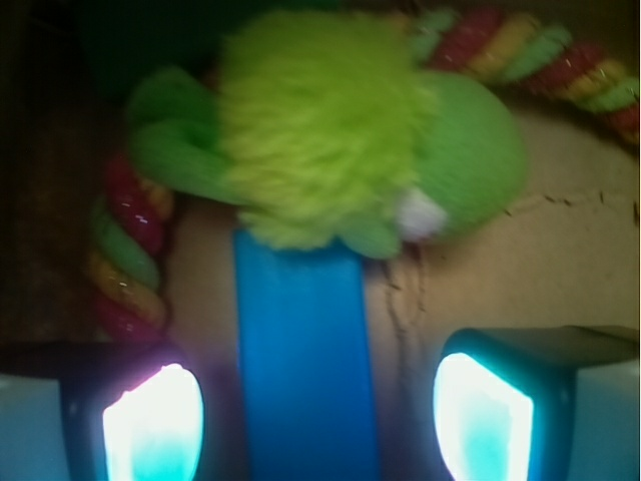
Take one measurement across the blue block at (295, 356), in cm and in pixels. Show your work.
True size ≈ 3.2 cm
Opposite edges: (241, 360), (368, 351)
Size in pixels = √((368 − 241)² + (360 − 351)²) = 127 px
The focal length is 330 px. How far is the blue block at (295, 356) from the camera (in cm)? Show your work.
Depth = focal length × true size ÷ size in pixels = 330 × 3.2 ÷ 127 = 8.3 cm
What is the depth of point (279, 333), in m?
0.08
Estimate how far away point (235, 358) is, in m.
0.10
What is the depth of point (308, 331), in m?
0.08
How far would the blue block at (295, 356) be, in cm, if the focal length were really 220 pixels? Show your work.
Depth = focal length × true size ÷ size in pixels = 220 × 3.2 ÷ 127 = 5.5 cm
